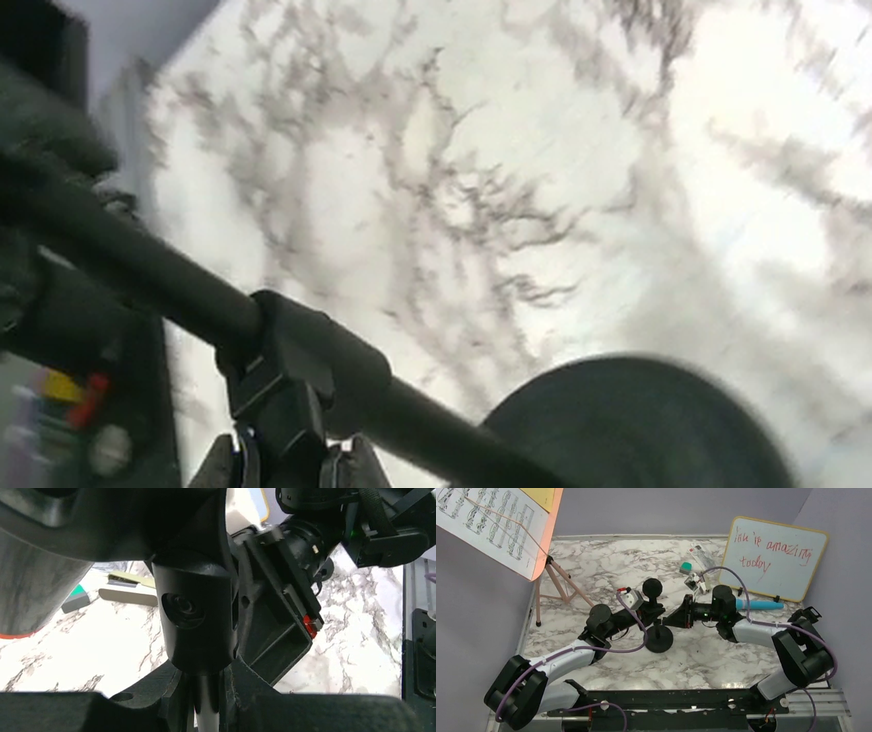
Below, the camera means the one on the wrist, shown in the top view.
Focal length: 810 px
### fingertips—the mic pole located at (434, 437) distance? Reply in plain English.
4.0 centimeters.

